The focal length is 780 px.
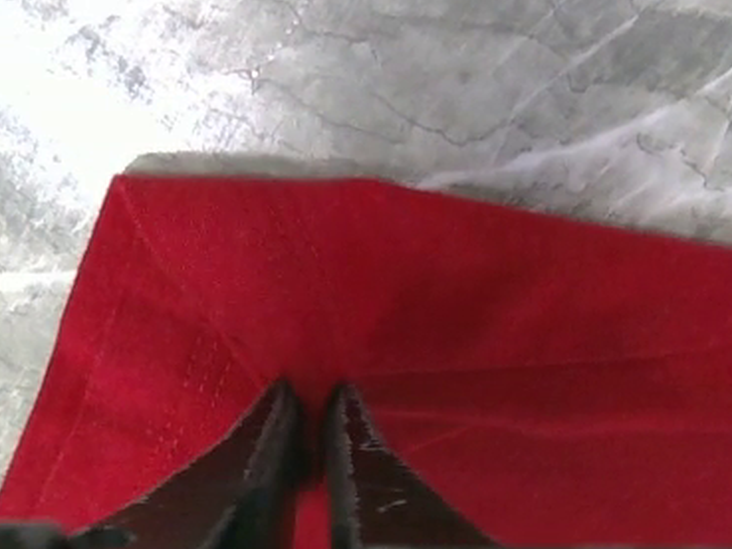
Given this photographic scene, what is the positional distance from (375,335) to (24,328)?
68 millimetres

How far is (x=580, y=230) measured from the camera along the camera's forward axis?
138 mm

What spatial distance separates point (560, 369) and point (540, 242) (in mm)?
27

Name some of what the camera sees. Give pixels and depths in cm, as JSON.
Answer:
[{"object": "red cloth", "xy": [606, 359], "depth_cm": 14.8}]

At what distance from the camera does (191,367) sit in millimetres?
150

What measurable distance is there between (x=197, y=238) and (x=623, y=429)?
91mm

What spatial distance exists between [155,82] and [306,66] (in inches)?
1.00

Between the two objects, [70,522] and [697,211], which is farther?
[70,522]

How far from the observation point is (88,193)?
137mm

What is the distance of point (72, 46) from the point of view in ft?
0.417

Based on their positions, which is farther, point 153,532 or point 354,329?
point 354,329

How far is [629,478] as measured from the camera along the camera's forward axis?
16.0cm

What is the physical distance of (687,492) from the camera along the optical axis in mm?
162

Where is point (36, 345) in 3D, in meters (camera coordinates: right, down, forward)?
(-0.064, 0.014, 0.149)

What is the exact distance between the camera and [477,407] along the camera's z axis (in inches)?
5.98

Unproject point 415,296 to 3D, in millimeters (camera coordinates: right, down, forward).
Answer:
(9, 4, 141)

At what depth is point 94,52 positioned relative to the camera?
128 mm

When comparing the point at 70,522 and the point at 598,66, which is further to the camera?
the point at 70,522
